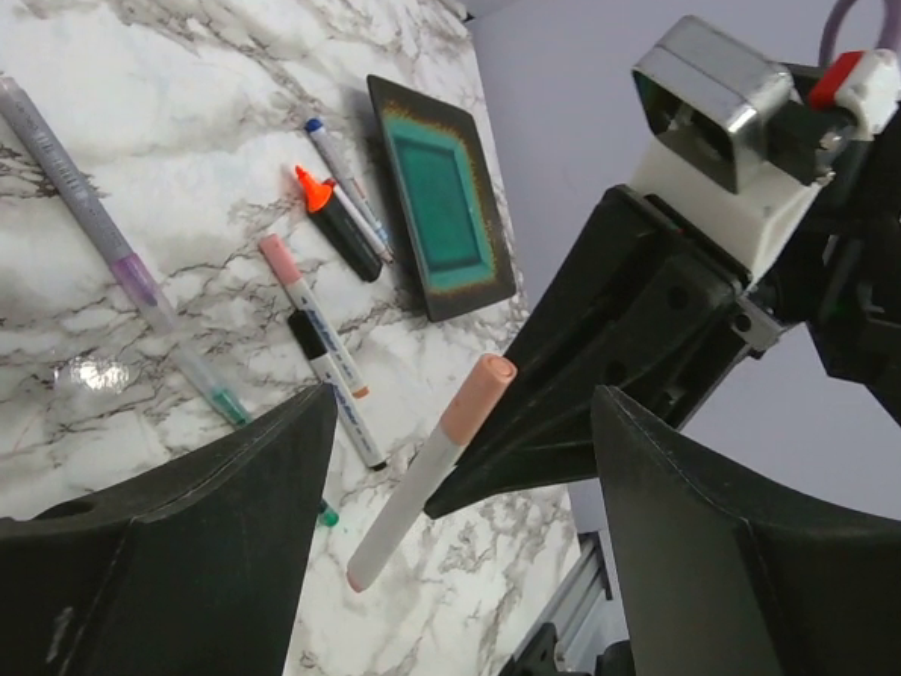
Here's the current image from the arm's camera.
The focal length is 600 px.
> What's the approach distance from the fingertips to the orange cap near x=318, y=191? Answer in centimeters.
Still 24.4 centimeters.
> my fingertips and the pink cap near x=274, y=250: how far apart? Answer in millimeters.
Around 249 millimeters to the pink cap near x=274, y=250.
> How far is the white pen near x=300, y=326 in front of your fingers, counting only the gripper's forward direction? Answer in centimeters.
Around 15.5 centimeters to go.
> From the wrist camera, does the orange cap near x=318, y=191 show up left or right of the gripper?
Left.
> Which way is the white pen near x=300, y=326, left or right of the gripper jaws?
For the white pen near x=300, y=326, it's left.
